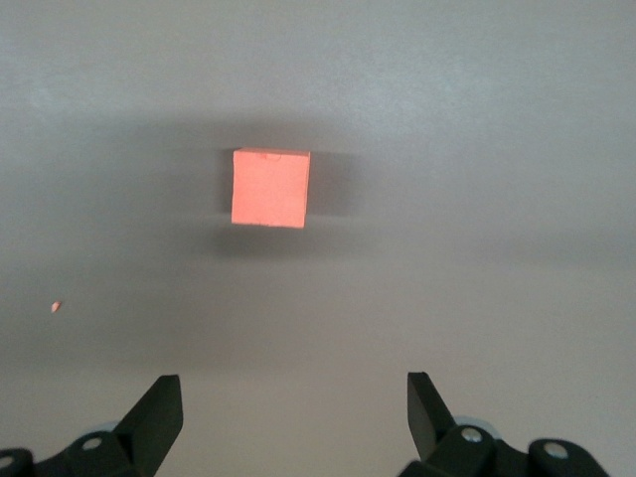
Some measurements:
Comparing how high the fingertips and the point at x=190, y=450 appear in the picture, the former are higher.
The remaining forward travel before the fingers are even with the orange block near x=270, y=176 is 169 mm.
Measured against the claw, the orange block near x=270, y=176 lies left.
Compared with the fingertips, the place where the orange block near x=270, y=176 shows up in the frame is higher.
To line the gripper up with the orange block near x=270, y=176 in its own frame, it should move 29 mm left and 94 mm up.
